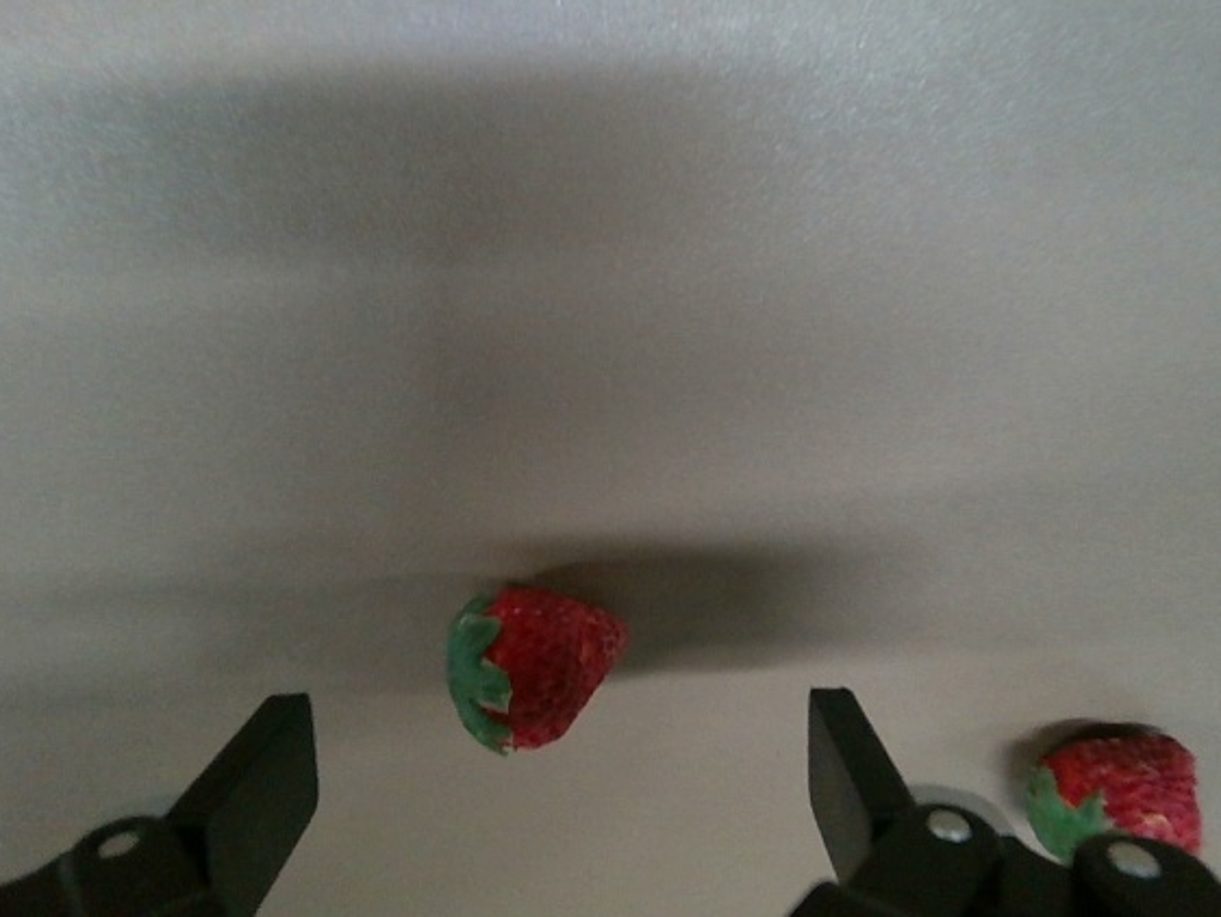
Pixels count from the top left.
(1) Width of the strawberry at pixel x=533, y=650 please.
Solution: The strawberry at pixel x=533, y=650: about 3.1 centimetres.
(2) What is the distance between the camera and the strawberry at pixel x=533, y=650?
Solution: The depth is 16.6 centimetres.
